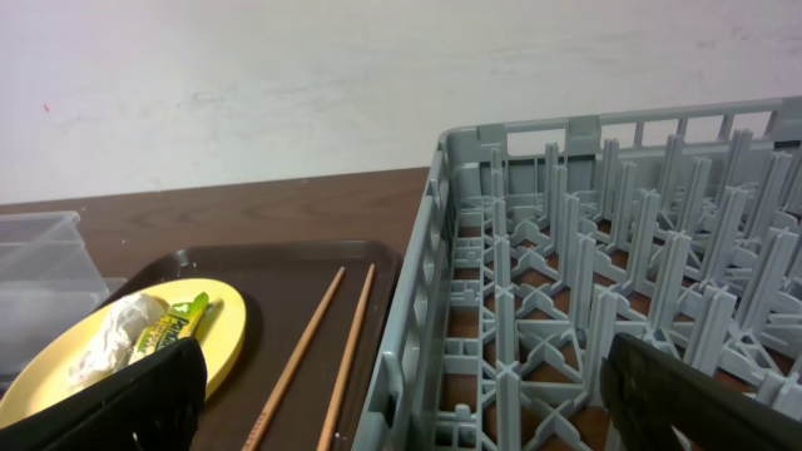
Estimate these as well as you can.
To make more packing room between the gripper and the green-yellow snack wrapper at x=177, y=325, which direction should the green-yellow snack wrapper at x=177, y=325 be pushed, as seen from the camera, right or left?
left
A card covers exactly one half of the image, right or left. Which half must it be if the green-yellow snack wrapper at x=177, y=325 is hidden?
left
